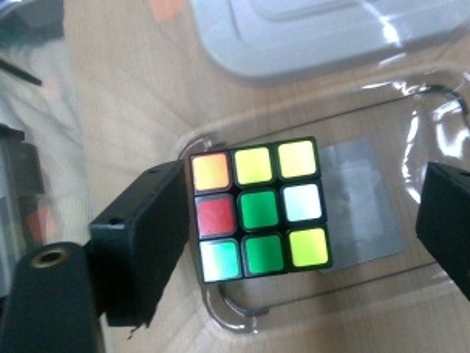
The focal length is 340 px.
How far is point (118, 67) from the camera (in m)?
0.220
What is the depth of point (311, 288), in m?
0.197
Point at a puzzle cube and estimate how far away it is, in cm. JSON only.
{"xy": [262, 211], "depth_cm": 14.3}
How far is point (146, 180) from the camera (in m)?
0.089
